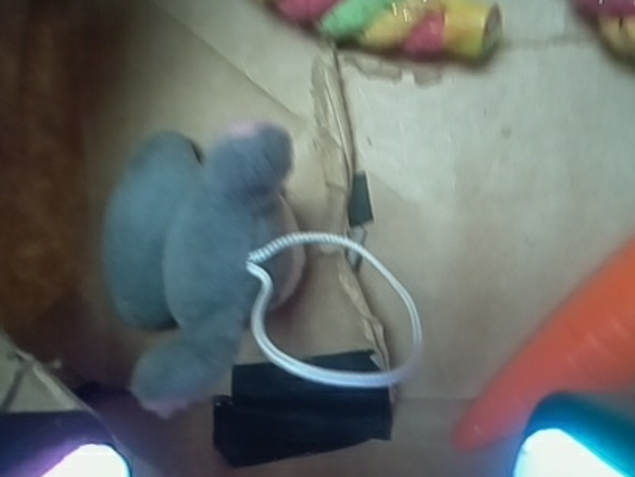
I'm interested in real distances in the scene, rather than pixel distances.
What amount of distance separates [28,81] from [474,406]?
0.16m

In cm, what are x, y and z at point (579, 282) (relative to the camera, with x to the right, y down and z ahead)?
(6.6, 1.1, 12.8)

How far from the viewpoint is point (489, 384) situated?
0.439 feet

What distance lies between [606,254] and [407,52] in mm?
71

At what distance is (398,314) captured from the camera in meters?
0.14

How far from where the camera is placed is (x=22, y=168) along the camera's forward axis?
151 mm

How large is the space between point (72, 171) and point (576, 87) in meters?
0.15

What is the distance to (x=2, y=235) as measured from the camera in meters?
0.15

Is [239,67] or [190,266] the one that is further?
[239,67]

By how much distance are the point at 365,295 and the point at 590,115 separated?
0.07m

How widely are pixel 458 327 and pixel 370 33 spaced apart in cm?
7.9

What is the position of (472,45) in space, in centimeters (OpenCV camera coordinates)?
(3.7, -4.6, 12.4)

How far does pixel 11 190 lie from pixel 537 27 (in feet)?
0.50

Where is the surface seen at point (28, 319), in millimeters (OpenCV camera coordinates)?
(-91, 25, 155)

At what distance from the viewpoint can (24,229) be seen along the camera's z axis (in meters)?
0.15

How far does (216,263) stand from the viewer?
102 mm

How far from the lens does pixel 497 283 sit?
134mm

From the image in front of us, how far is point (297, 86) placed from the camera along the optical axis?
0.477 feet

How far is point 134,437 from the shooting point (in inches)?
6.79

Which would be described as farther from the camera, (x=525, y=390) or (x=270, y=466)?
(x=270, y=466)
